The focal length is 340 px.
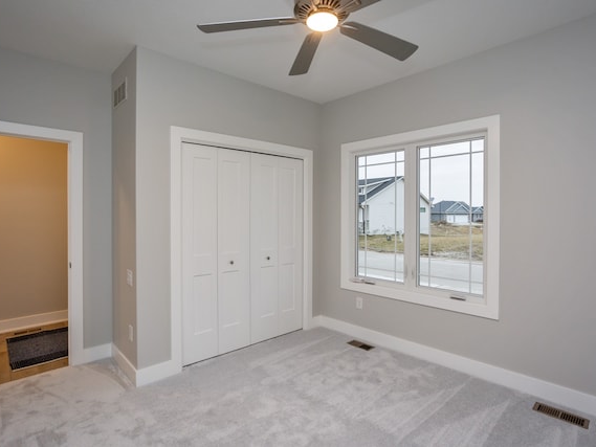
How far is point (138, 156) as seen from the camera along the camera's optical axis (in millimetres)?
2818

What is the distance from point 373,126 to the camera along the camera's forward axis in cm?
364

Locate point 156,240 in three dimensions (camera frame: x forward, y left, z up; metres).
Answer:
(2.91, 1.21, -0.14)

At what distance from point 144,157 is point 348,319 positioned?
108 inches

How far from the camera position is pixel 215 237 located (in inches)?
131

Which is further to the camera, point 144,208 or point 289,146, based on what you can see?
point 289,146

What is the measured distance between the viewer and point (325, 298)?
4222mm

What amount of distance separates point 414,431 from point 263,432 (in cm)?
97

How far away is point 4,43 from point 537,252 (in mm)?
4527

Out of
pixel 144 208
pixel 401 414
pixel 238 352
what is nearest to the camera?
pixel 401 414

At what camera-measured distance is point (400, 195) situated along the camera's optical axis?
3516mm

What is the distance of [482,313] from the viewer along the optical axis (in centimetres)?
285

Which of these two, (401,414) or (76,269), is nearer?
(401,414)

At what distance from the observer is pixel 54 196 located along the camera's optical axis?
4456 mm

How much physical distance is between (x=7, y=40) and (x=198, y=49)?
147cm

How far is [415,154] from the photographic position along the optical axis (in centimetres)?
337

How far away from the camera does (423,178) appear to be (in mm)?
3340

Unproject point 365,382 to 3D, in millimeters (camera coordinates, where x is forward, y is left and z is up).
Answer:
(2787, -554, -1315)

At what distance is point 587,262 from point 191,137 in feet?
10.7

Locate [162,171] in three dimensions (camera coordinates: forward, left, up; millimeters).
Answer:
(2939, 1165, 452)

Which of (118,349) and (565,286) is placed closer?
(565,286)

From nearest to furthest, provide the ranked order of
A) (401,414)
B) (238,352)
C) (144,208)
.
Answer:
(401,414), (144,208), (238,352)

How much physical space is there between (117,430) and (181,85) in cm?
270
